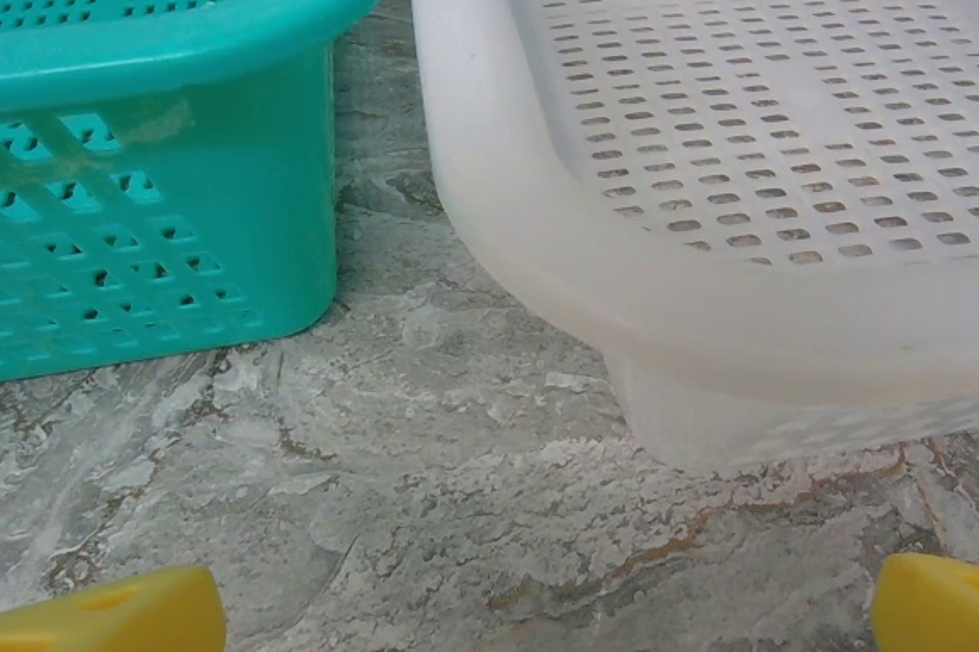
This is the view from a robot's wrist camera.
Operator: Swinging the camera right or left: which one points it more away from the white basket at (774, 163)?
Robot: left
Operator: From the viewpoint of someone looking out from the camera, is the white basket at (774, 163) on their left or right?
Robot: right
